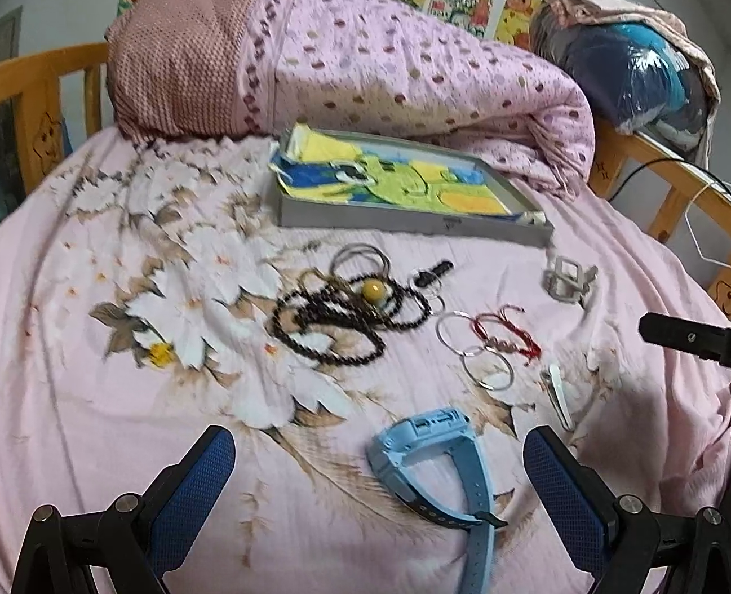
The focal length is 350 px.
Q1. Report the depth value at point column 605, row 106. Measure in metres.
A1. Approx. 0.526 metres.

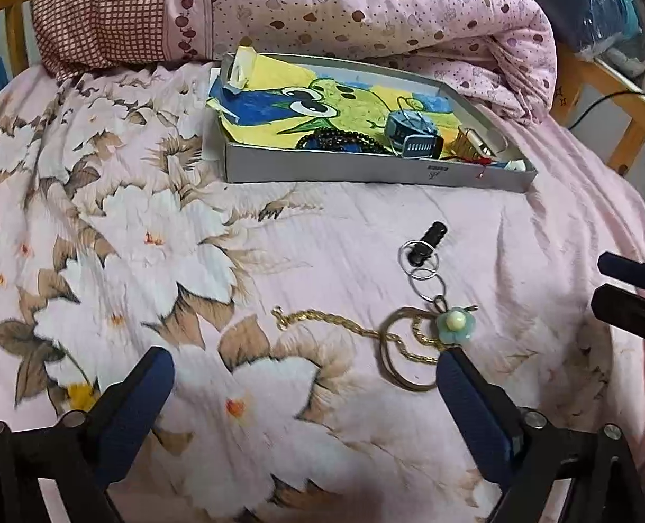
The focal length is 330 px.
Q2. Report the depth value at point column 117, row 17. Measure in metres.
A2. Approx. 0.269 metres.

